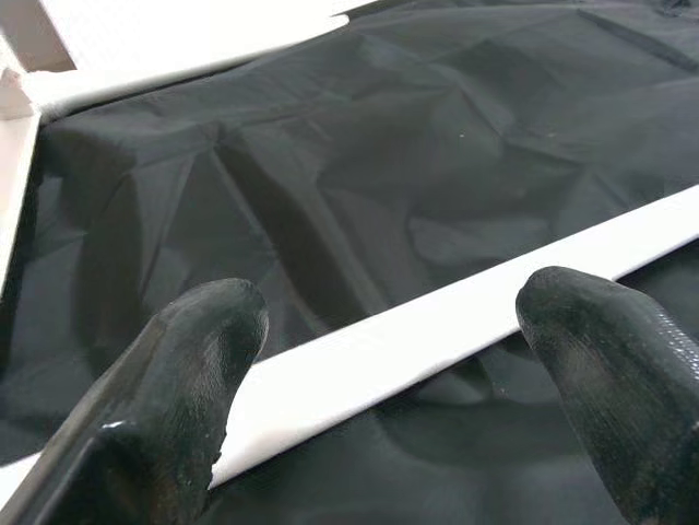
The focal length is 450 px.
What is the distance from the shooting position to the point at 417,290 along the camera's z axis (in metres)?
0.20

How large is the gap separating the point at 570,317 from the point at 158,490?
74mm

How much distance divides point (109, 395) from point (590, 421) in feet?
0.26

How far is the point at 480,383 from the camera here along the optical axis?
164 millimetres

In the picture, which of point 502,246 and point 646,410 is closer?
point 646,410

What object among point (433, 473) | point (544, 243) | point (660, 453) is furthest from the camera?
point (544, 243)

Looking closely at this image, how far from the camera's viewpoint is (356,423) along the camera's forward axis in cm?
15.8

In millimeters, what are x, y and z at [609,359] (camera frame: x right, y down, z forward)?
(41, 16, 72)

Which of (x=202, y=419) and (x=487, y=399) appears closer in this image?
(x=202, y=419)

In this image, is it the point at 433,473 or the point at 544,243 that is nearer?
the point at 433,473

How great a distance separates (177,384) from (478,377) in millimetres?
127

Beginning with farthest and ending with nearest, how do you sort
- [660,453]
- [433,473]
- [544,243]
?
1. [544,243]
2. [433,473]
3. [660,453]

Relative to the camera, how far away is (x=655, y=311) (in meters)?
0.07

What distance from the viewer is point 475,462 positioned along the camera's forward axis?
0.14 m

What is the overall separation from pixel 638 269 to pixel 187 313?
0.629 ft

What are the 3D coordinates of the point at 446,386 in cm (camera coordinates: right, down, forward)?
(3.4, 4.6, 16.5)

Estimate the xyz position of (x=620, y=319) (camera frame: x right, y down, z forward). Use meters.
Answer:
(0.042, 0.009, 0.071)

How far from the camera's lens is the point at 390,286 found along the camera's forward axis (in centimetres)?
20.9

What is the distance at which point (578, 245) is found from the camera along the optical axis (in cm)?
20.1

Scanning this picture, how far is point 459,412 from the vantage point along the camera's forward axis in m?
0.16

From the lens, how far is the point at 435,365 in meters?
0.17

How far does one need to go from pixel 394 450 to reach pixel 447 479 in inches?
0.75

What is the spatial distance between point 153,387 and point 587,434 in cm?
7.4
